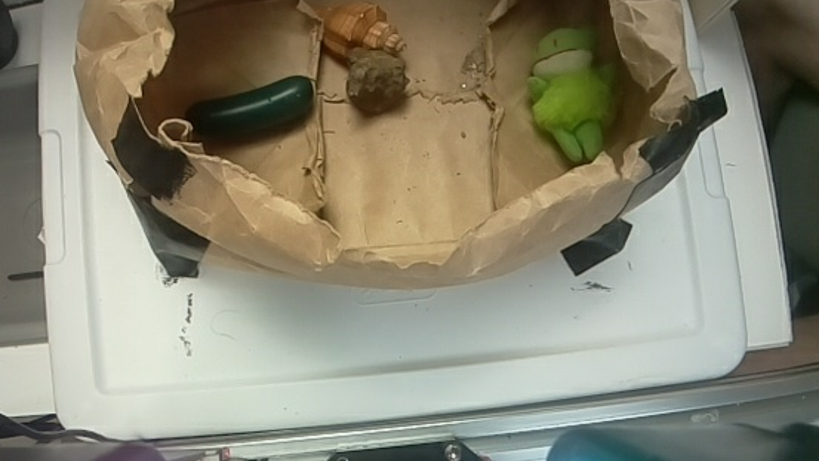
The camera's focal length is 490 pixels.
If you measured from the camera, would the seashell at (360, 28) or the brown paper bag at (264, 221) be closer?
the brown paper bag
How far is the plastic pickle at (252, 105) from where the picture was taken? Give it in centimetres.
approx. 26.9 centimetres
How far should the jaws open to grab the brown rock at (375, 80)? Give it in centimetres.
approx. 3.4 centimetres
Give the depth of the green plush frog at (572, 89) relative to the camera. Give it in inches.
approx. 10.2 inches
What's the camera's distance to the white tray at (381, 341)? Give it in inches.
approx. 11.1 inches
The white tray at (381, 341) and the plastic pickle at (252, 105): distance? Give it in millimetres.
approx. 151 millimetres
